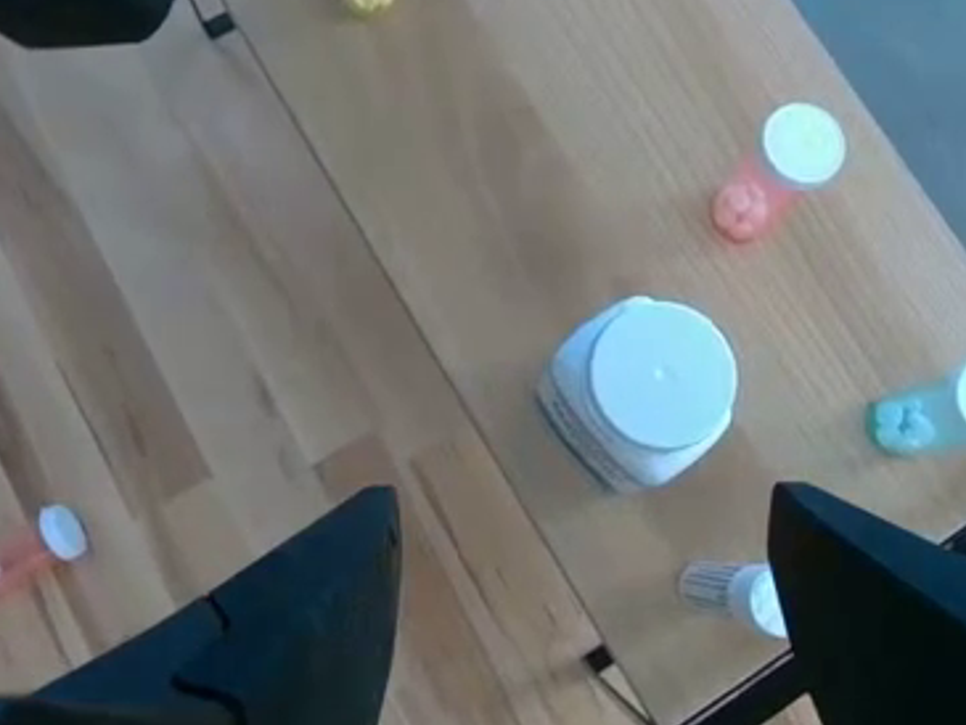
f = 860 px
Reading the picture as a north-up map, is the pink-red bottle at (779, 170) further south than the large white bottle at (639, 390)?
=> no
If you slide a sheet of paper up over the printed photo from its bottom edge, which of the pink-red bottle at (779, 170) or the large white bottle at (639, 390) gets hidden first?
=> the large white bottle
